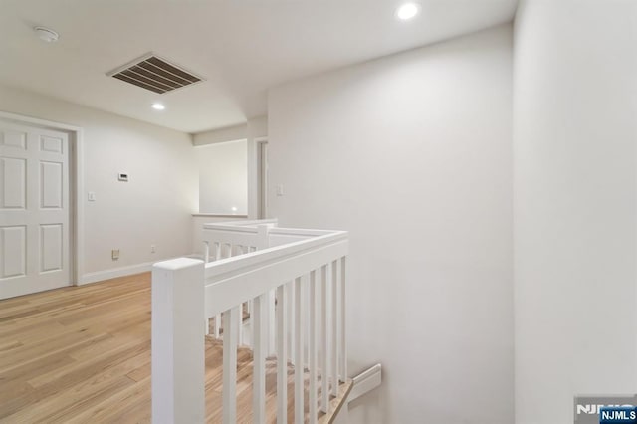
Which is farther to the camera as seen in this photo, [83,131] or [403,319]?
[83,131]

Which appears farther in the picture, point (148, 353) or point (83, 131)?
point (83, 131)

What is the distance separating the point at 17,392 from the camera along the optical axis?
1422mm

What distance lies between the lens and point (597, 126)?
0.67 m

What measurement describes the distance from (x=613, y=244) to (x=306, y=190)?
2.21 metres

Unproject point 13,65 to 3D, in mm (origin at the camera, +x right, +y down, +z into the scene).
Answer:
(-2777, -1337, 2367)

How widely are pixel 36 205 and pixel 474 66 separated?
15.5ft

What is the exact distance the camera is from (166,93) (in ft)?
9.82

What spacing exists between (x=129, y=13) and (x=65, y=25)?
0.55 m

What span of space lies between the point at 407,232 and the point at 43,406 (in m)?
2.42

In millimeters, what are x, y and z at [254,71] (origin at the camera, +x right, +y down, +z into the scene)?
(-618, -1355, 2502)

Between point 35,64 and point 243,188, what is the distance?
3.32 meters

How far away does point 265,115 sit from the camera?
3736 millimetres

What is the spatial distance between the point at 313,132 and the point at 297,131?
7.8 inches

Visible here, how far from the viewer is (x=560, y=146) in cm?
91

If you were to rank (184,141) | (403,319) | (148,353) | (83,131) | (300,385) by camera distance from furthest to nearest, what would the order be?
(184,141), (83,131), (403,319), (148,353), (300,385)

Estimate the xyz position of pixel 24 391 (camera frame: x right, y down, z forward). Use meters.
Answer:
(-1.62, 0.99, 1.43)

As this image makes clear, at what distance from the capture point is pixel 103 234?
3637 mm

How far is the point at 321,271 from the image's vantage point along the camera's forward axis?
4.62ft

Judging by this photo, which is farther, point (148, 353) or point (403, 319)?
point (403, 319)

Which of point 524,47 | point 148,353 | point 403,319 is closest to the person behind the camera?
point 524,47

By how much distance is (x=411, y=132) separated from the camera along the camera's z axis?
6.95 feet

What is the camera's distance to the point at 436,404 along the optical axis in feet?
6.57
